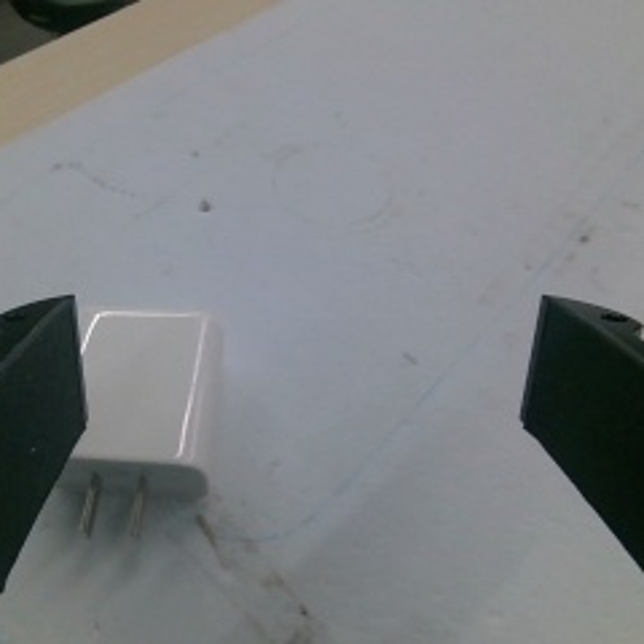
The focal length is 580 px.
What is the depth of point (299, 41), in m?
0.306
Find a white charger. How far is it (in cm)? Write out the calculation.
Position in the image: (151, 350)
Opposite edges: (129, 528), (151, 312)
Size in pixels = sqrt((151 - 129)^2 + (528 - 312)^2) = 217 px
Real size ≈ 6.1 cm
Depth = focal length * real size / size in pixels = 580 * 6.1 / 217 = 16.3 cm
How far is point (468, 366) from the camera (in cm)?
19.0
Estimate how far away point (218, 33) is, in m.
0.310
